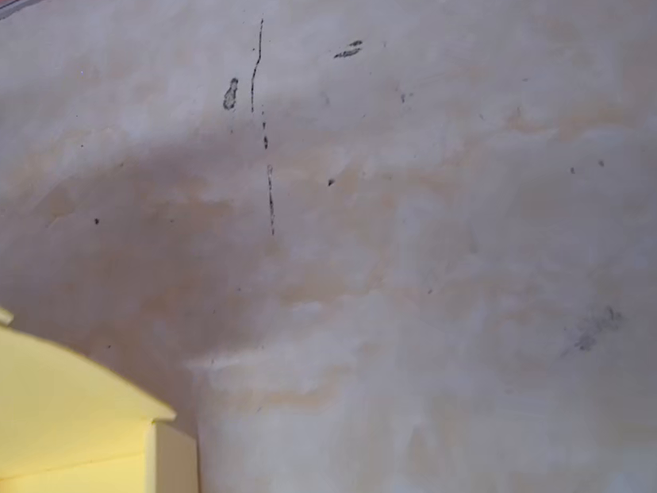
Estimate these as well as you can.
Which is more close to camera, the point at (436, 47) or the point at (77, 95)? the point at (436, 47)
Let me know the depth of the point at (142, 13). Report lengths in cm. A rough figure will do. approximately 40 cm
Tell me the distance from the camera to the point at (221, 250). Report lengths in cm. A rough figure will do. approximately 30 cm
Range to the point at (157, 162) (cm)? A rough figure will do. approximately 34 cm
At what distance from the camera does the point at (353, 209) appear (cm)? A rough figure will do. approximately 29 cm
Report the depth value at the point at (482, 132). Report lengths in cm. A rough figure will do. approximately 29 cm
